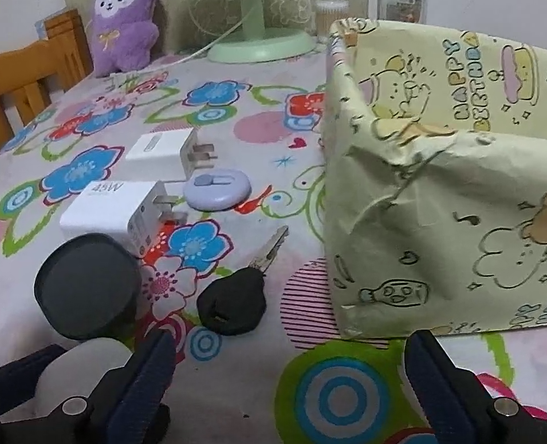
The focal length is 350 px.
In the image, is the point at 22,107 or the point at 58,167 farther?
the point at 22,107

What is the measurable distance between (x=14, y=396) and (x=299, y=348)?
12.8cm

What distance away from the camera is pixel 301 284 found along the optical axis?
0.169m

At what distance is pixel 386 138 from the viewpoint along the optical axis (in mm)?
73

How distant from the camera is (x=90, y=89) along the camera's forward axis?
499 millimetres

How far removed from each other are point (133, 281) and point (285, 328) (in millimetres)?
73

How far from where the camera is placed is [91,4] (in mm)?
544

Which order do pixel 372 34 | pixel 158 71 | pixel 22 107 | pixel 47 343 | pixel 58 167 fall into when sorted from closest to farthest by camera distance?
pixel 47 343, pixel 372 34, pixel 58 167, pixel 158 71, pixel 22 107

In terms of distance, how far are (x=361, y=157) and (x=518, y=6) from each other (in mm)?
760

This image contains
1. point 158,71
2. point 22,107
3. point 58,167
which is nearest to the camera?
point 58,167

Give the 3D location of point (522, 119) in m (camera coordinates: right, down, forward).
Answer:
(0.176, -0.076, 0.199)

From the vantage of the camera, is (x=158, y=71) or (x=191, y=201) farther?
(x=158, y=71)

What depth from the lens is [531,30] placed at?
1.692ft

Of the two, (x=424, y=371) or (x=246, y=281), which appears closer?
(x=424, y=371)

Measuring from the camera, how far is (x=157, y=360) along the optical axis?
0.097 metres

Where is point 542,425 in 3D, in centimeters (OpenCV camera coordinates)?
(6.3, 4.7, 5.5)

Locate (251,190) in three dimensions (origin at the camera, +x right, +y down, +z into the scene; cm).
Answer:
(-1.4, -2.0, 23.0)

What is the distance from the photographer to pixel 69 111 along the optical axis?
43.2cm

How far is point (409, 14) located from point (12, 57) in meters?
0.791

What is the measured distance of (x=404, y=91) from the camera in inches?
8.08

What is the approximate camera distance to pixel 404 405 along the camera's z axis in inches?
4.59

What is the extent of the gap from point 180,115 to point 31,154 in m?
0.192
